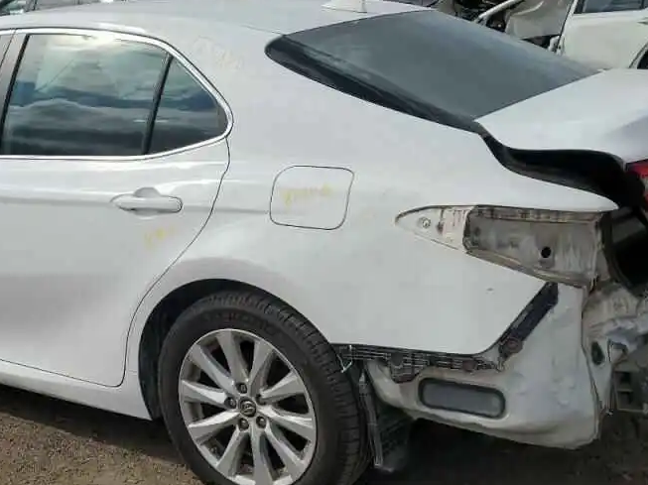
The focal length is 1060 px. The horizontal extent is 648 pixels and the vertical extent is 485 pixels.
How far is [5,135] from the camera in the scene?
3.88 m

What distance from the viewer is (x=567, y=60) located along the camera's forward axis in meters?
4.29

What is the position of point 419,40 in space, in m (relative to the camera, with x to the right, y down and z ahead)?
(0.34, -0.74, 3.90)

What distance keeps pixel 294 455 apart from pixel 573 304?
3.21 ft

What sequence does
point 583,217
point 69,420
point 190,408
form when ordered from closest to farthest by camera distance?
1. point 583,217
2. point 190,408
3. point 69,420

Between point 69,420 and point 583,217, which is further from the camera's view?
point 69,420

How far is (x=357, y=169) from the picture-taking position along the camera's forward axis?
3.14m

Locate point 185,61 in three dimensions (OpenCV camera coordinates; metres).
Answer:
(-0.47, -0.62, 3.57)

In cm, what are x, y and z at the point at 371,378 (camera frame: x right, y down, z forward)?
(14, 40, 317)

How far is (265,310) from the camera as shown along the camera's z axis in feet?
10.6

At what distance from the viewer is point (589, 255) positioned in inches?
118

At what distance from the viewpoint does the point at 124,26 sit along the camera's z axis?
3.76 m

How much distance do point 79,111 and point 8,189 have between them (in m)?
0.39

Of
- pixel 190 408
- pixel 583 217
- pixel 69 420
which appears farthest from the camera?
pixel 69 420

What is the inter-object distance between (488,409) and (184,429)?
41.3 inches

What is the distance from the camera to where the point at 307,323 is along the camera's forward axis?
3.19 meters

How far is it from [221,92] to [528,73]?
1163 millimetres

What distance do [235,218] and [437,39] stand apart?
120 centimetres

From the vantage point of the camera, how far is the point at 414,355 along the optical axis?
10.0ft

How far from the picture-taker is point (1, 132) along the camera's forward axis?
3887mm

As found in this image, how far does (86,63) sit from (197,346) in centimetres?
116

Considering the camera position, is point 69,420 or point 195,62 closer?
point 195,62
